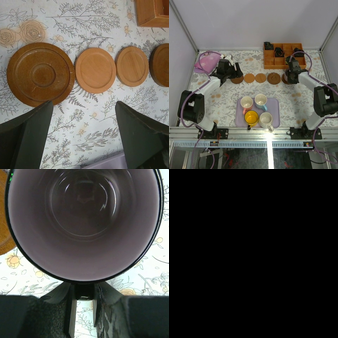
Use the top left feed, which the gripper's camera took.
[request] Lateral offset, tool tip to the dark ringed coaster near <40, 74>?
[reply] Left: 7.4 cm.
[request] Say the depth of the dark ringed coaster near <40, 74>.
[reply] 22.9 cm.
